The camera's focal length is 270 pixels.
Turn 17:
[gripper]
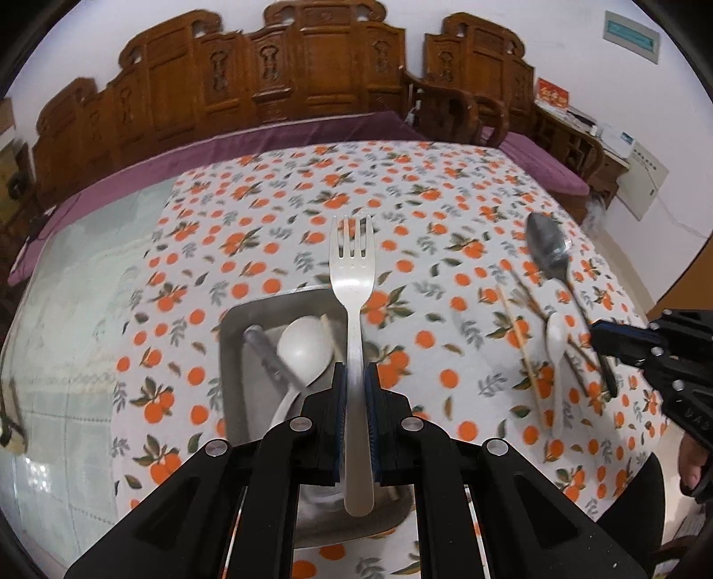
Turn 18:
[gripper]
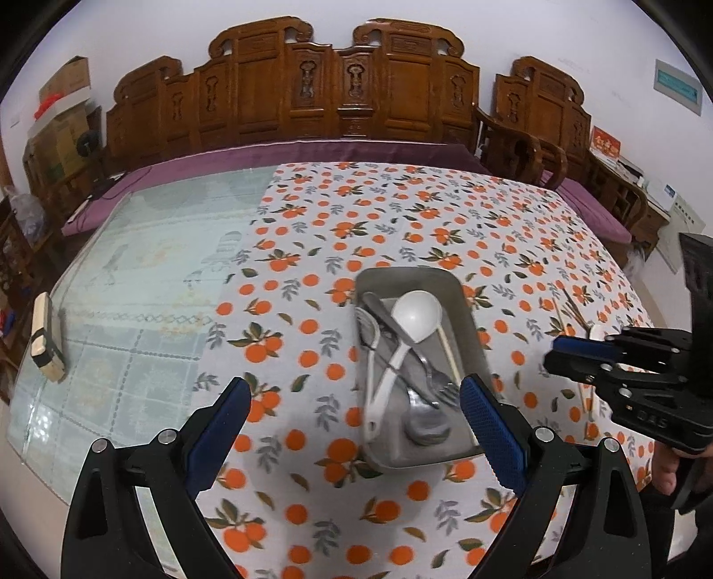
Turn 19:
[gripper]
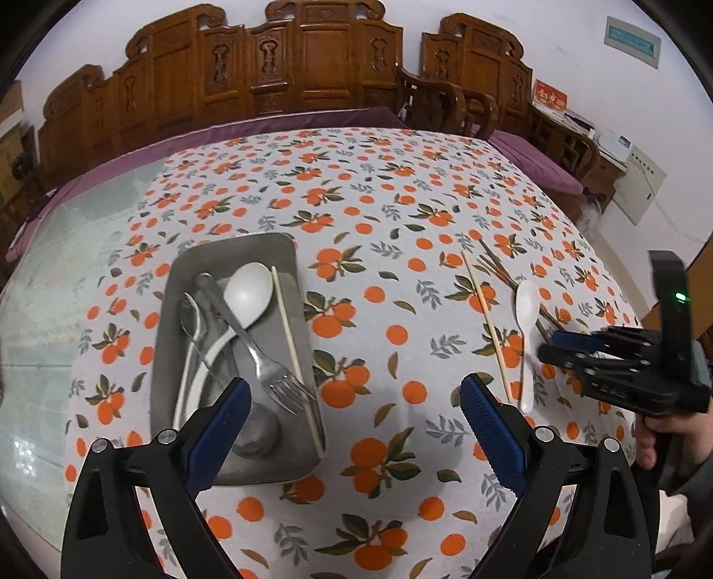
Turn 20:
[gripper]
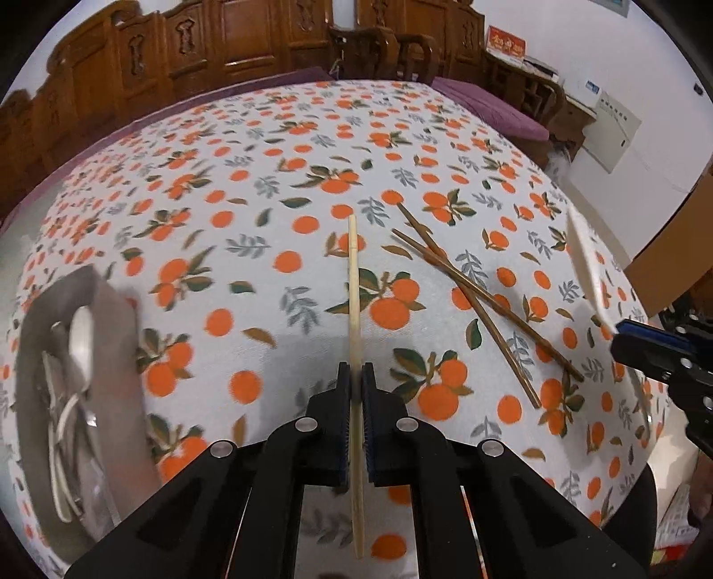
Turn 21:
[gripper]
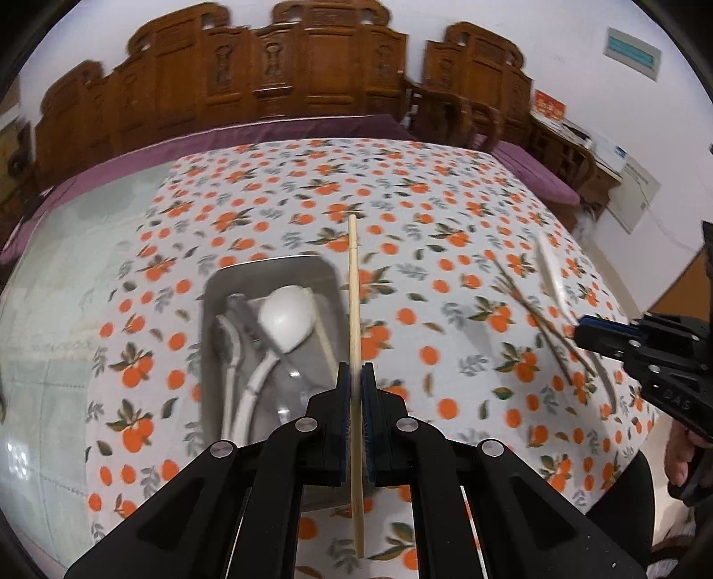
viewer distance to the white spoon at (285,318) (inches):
10
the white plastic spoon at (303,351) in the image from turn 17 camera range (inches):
10
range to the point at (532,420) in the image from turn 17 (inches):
9
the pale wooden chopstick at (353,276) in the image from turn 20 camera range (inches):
7
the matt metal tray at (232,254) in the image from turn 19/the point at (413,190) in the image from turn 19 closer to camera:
matt metal tray at (232,254) in the image from turn 19
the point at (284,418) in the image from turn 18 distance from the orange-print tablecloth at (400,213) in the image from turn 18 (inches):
15
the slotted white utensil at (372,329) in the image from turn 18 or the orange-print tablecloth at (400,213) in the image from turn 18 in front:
slotted white utensil
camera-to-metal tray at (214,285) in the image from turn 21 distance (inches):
9
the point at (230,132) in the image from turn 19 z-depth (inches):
32
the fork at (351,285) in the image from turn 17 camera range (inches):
6
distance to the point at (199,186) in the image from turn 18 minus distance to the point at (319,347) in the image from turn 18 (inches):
11
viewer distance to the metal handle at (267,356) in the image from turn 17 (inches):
10
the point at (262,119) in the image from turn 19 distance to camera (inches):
35
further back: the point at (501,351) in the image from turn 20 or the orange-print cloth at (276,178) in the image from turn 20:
orange-print cloth at (276,178) in the image from turn 20
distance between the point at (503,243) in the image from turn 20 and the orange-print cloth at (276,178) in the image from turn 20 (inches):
9
